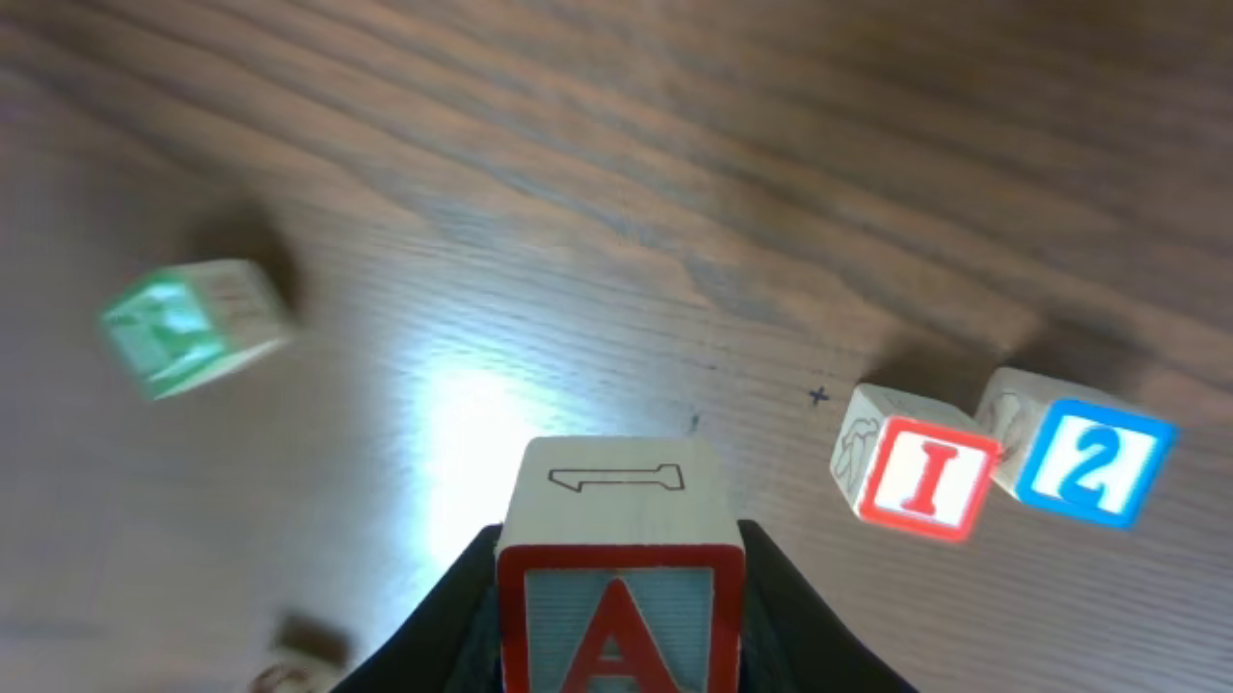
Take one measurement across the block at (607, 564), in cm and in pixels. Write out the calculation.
True size ≈ 3.0 cm
Edges: (498, 564), (744, 564)
Size in the image = 744 - 498 = 246 px
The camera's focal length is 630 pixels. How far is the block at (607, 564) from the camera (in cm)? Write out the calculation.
Depth = focal length * true size / size in the image = 630 * 3.0 / 246 = 7.7 cm
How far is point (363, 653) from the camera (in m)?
0.230
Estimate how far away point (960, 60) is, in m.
0.167
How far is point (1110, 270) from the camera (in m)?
0.175
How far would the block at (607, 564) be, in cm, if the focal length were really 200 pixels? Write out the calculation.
Depth = focal length * true size / size in the image = 200 * 3.0 / 246 = 2.4 cm
